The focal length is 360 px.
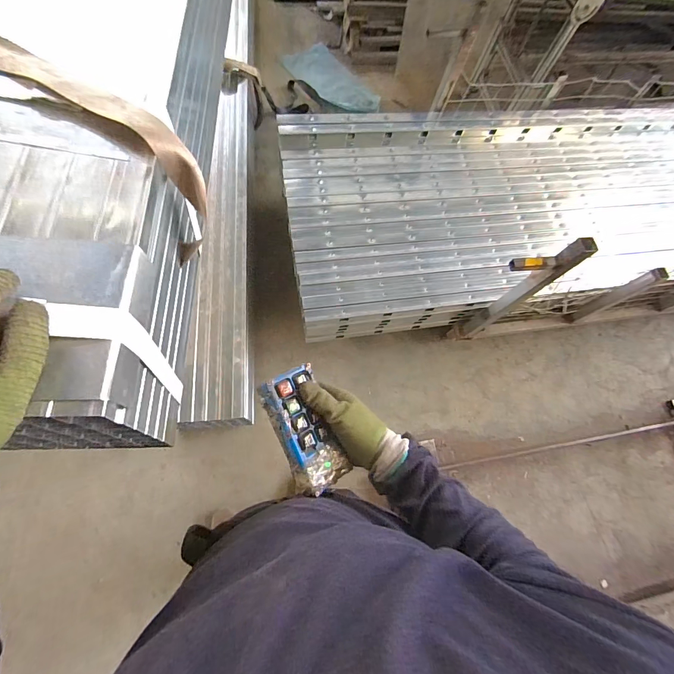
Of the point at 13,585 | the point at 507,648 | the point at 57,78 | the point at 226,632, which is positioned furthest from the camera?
the point at 13,585

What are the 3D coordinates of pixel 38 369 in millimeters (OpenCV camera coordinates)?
(-240, 26, 301)

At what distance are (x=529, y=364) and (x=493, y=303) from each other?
0.635m

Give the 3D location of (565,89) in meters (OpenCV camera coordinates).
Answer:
(0.907, -0.980, 1.394)

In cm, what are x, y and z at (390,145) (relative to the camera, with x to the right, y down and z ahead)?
(20.8, -73.2, 136.8)

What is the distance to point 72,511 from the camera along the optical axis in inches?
52.12

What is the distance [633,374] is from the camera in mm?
1771

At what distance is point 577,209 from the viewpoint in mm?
1396

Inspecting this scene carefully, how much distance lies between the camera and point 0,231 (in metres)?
0.358

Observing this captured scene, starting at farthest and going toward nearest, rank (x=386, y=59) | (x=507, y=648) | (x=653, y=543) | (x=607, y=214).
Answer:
(x=386, y=59)
(x=653, y=543)
(x=607, y=214)
(x=507, y=648)

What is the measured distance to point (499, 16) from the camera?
1.607m

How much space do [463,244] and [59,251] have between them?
118.1 cm

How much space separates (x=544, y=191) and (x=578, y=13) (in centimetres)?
60.2

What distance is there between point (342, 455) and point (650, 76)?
6.377ft

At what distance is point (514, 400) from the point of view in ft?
5.284

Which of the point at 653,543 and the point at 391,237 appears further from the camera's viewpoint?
the point at 653,543

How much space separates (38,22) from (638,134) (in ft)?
6.482

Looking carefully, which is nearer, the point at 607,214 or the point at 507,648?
the point at 507,648

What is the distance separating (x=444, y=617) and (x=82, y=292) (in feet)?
1.260

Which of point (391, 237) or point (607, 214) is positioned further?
point (607, 214)

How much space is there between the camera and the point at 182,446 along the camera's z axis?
139.2 centimetres

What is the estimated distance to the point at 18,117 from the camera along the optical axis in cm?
40.3

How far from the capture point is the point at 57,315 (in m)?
0.333
